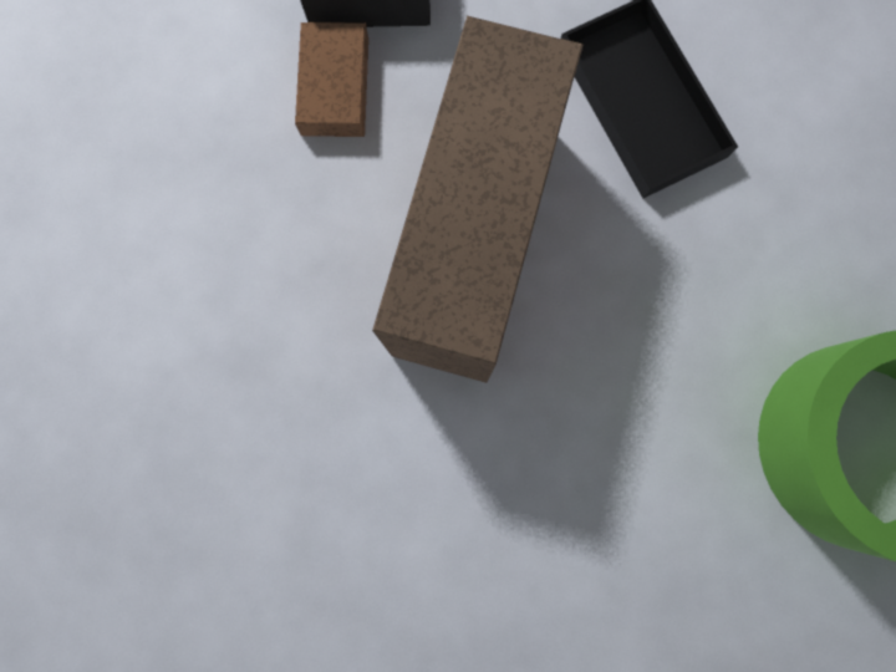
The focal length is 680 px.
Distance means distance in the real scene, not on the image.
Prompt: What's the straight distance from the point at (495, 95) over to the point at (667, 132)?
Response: 5.0 inches

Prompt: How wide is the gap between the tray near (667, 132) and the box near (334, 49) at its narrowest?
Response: 4.0 inches

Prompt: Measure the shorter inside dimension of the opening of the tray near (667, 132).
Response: 1.8 inches

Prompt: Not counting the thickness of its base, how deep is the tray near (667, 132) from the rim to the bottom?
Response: 0.5 inches

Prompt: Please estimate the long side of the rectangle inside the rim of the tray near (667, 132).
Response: 3.6 inches

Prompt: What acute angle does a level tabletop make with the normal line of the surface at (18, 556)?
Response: 90°

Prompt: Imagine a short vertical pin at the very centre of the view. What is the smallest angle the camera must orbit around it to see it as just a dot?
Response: 9°

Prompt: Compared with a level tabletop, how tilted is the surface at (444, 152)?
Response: 0°

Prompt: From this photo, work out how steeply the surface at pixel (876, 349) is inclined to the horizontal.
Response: 0°

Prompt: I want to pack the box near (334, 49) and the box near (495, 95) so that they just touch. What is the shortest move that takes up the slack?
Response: 1.8 inches

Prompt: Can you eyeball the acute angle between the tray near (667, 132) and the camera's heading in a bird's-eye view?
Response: 22°

